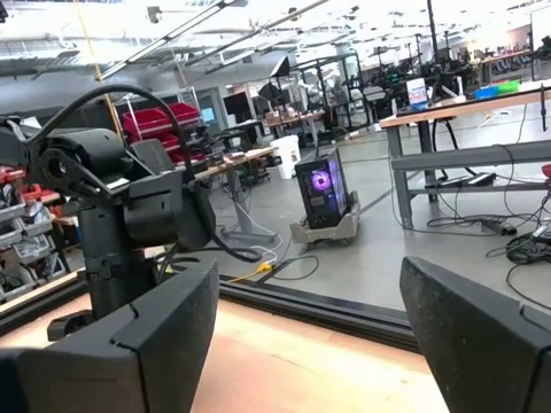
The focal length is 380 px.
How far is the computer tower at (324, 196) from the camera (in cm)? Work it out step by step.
Physical size ≈ 47.8 cm
Edge pixels: (316, 159), (331, 226)
Size in pixels = sqrt((331 - 316)^2 + (226 - 159)^2) = 69 px
Distance from the camera = focal length * physical size / size in pixels = 380 * 47.8 / 69 = 263.2 cm
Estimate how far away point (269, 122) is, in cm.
457.1
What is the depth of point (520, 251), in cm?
197.7
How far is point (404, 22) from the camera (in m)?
4.677
